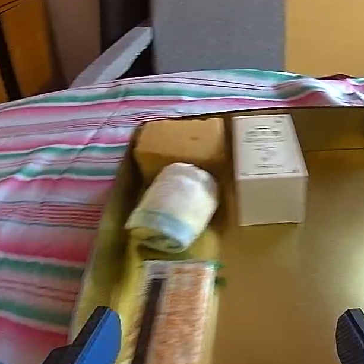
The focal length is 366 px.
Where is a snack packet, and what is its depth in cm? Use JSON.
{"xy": [171, 327], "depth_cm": 20.9}
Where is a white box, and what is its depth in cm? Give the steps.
Position in the image: (269, 167)
Opposite edges: (233, 171), (306, 167)
Span in the image = √((306 - 233)² + (171 - 167)²) = 73 px
Actual span ≈ 5.6 cm
Distance from the camera = focal length · actual span / span in the image = 366 · 5.6 / 73 = 28.1 cm
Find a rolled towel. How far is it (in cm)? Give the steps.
Position in the image: (177, 202)
Opposite edges: (151, 249), (200, 168)
Span in the image = √((200 - 151)² + (249 - 168)²) = 95 px
Actual span ≈ 7.5 cm
Distance from the camera = focal length · actual span / span in the image = 366 · 7.5 / 95 = 28.9 cm
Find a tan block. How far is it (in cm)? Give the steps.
Position in the image: (183, 146)
Opposite edges: (133, 153), (226, 142)
Span in the image = √((226 - 133)² + (153 - 142)²) = 94 px
Actual span ≈ 8.2 cm
Distance from the camera = focal length · actual span / span in the image = 366 · 8.2 / 94 = 31.9 cm
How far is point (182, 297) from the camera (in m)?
0.23
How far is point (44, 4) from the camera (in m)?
1.08
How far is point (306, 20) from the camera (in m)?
0.86
